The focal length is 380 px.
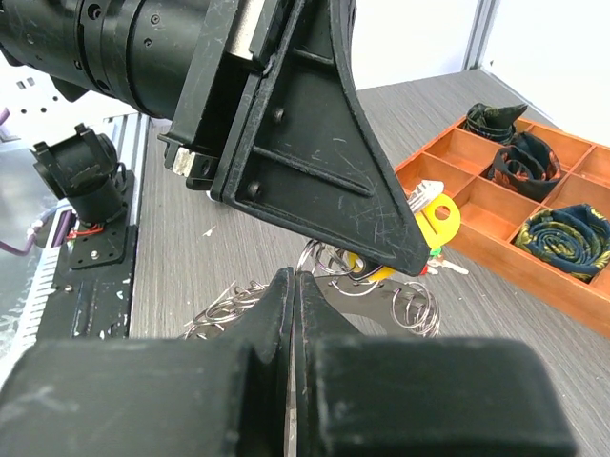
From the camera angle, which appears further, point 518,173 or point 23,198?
point 23,198

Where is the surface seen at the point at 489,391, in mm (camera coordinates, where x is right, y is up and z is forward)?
(16, -14, 32)

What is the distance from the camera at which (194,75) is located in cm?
12.6

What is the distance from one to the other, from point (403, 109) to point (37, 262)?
655mm

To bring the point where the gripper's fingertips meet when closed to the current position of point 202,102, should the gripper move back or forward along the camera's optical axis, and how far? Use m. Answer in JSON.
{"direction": "back", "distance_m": 0.023}

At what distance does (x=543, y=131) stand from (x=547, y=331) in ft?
1.047

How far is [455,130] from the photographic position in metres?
0.569

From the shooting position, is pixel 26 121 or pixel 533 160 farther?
pixel 533 160

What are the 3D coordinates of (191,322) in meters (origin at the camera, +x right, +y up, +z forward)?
(-0.125, -0.103, 0.428)

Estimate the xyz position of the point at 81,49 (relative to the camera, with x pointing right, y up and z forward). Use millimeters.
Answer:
(-89, 75, 151)

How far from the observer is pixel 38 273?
0.491 m

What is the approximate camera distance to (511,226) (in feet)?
1.587

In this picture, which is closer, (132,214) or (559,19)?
(132,214)

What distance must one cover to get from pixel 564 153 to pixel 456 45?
16.01 inches

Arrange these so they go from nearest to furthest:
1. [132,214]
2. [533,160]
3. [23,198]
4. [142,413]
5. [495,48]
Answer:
[142,413]
[533,160]
[132,214]
[23,198]
[495,48]

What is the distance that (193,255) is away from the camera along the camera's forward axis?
0.498 metres

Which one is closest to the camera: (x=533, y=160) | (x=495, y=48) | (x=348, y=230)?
(x=348, y=230)

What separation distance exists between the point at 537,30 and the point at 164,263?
75.8 centimetres

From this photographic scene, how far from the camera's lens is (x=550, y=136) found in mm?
549

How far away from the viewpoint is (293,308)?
102 mm

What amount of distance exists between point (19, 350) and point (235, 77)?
44.6 centimetres

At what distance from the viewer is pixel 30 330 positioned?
0.432 metres

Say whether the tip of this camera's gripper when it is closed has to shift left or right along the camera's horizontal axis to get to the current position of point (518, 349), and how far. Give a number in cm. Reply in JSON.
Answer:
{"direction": "right", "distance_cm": 2.3}

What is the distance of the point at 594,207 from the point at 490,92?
35.7 cm

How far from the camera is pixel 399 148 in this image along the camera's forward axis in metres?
0.627

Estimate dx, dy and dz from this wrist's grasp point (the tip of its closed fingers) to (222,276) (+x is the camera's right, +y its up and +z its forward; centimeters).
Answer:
(-9.5, -3.7, 32.1)

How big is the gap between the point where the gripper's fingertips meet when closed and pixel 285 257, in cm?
33.5
